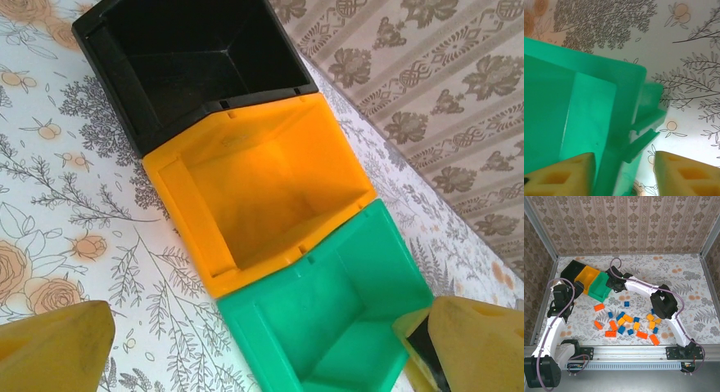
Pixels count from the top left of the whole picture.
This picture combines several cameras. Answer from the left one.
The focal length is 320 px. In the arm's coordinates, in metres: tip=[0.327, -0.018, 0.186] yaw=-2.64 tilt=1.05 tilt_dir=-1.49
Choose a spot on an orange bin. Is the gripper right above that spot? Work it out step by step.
Orange bin: pixel (262, 188)
Spot straight below the gripper: (125, 337)
Error right in the image ≈ 0.111 m
Error up in the image ≈ 0.147 m
Image right, in the arm's axes = (cos(yaw), sin(yaw)) = (cos(-2.64), sin(-2.64)) = (-0.877, -0.481)
Image up, in the arm's axes = (-sin(yaw), cos(yaw)) = (0.481, -0.877)
Move = error right * image right + error up * image up = 0.111 * (-0.877, -0.481) + 0.147 * (0.481, -0.877) = (-0.027, -0.182) m
New position = tip + move = (0.327, -0.018) + (-0.027, -0.182) = (0.300, -0.200) m
Length of the move = sqrt((-0.027)^2 + (-0.182)^2) = 0.184 m
Lined up (within 0.02 m)? 0.184 >= 0.02, so no
